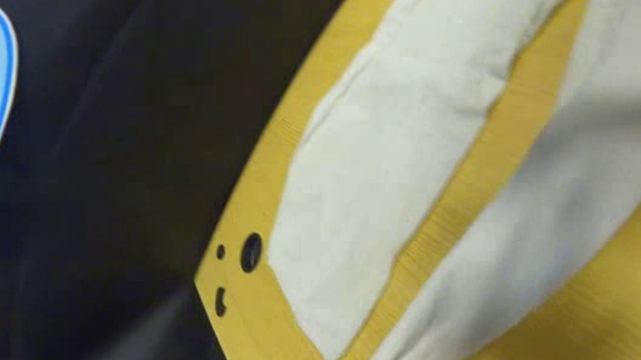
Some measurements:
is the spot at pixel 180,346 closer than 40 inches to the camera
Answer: Yes.
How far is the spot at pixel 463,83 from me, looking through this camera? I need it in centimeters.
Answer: 29.9
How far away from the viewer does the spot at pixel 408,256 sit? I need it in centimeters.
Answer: 28.5
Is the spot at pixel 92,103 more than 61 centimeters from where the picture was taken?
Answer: No.
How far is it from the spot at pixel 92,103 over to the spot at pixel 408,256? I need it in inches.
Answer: 14.5
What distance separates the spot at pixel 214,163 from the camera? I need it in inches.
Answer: 21.2
